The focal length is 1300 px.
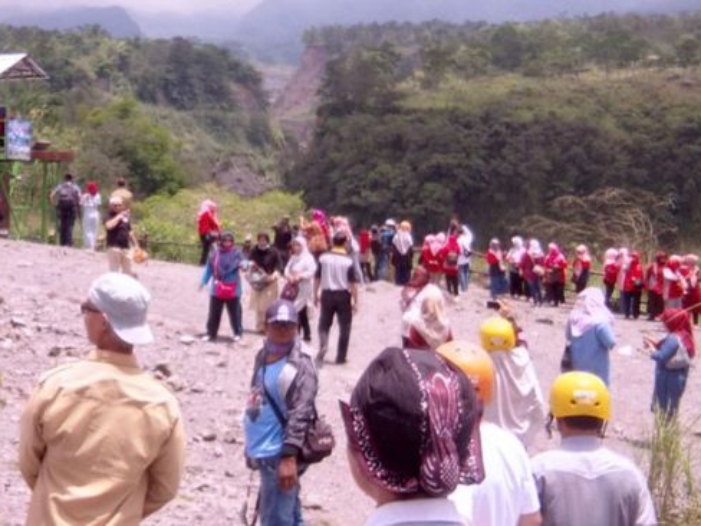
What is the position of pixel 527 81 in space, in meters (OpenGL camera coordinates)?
(10.93, 11.20, -80.23)

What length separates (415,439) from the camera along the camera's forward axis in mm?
2324

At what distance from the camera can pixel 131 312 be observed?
360 cm

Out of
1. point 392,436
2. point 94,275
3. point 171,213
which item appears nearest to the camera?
point 392,436

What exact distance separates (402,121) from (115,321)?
61567 mm

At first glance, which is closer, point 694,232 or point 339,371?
point 339,371

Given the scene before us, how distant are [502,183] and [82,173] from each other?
846 inches

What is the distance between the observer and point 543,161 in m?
62.2

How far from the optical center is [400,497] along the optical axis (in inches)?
93.2

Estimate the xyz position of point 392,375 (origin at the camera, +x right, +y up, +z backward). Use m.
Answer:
(0.08, -0.21, -2.39)

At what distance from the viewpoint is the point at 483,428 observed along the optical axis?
135 inches

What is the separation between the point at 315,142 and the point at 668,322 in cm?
6076

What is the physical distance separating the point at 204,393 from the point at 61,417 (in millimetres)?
7306

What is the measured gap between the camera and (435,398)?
237 centimetres

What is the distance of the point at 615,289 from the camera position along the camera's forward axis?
24114 mm

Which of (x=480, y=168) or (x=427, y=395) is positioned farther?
(x=480, y=168)

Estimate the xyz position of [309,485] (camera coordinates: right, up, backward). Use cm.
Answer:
(-27, -146, -853)

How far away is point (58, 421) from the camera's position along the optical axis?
3478mm

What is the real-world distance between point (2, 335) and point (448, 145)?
2043 inches

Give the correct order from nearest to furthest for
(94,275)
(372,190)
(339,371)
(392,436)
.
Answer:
(392,436), (339,371), (94,275), (372,190)

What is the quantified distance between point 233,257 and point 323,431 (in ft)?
22.2

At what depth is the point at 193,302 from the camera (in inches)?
622

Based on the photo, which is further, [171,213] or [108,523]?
[171,213]
